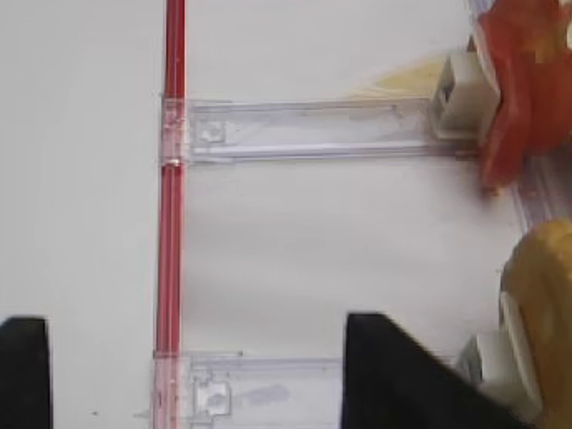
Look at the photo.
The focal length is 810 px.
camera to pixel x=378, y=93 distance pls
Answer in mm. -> Estimated at 421 millimetres.
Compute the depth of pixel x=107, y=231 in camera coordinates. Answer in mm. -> The depth is 374 millimetres.
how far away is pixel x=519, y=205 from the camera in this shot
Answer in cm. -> I'd estimate 38.8 centimetres.
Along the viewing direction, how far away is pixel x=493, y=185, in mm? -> 371 millimetres or so.
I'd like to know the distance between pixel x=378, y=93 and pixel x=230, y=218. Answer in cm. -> It's about 10.5 centimetres.
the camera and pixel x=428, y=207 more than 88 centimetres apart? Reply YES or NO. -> NO
